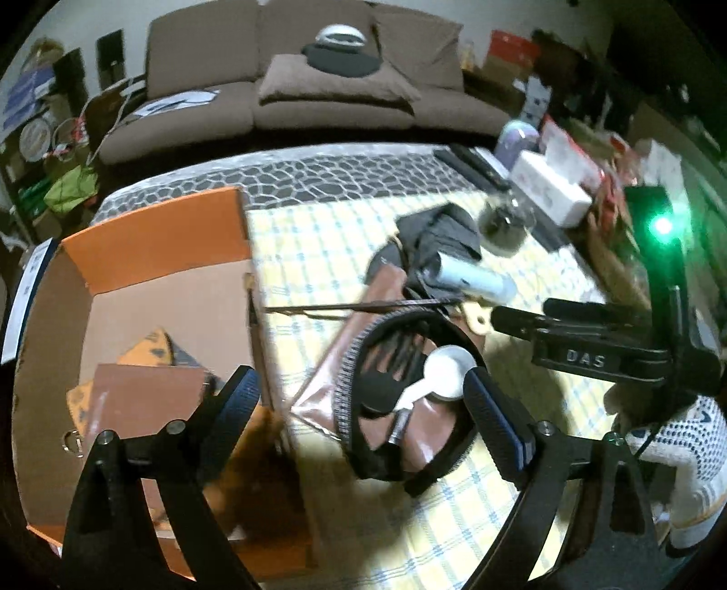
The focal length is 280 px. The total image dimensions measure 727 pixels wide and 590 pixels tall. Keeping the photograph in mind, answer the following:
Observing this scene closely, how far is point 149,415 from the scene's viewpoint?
0.145 m

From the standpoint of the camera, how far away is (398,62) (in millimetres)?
1101

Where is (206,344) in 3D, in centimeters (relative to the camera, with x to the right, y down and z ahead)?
(-14.6, 4.8, 23.3)

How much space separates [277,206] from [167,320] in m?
0.217

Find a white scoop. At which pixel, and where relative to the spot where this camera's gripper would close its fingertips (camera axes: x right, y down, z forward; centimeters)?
[448, 372], offset (7.5, 3.4, 9.6)

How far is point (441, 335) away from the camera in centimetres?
24.5

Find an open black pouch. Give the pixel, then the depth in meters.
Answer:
(350, 363), 0.199 meters

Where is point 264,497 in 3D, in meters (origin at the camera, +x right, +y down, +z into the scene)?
(-0.073, 0.155, 0.162)

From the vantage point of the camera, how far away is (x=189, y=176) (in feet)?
1.321

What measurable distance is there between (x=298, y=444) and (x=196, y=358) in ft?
0.400

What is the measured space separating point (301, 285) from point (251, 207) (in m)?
0.164

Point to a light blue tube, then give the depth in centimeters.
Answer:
(473, 279), 26.8 centimeters

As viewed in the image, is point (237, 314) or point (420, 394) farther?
point (237, 314)

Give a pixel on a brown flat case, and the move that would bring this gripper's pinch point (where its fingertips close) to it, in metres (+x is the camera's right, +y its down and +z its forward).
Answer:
(146, 400), offset (-0.160, 0.045, 0.021)

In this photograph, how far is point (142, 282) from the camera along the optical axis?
0.260 m

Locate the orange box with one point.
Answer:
[150, 232]

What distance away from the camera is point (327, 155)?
48.6 cm

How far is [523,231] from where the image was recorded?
13.54 inches

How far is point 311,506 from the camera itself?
164mm

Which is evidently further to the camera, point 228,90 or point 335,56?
point 228,90

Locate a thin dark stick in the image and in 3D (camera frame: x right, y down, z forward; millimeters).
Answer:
(363, 306), at (2, 12, 259)

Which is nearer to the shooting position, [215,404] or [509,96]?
[215,404]

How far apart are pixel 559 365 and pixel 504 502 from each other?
6.33 inches
